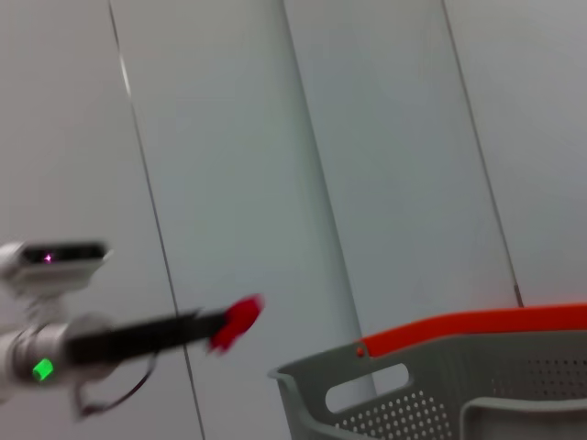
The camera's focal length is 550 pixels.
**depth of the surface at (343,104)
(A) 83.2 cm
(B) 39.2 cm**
A

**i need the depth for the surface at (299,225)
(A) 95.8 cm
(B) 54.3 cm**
A

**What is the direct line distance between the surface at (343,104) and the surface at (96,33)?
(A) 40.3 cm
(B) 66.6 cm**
A

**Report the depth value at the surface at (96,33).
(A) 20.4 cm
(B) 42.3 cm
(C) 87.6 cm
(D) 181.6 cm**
C

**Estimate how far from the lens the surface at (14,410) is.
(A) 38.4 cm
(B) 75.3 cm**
B

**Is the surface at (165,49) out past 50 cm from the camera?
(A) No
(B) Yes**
B

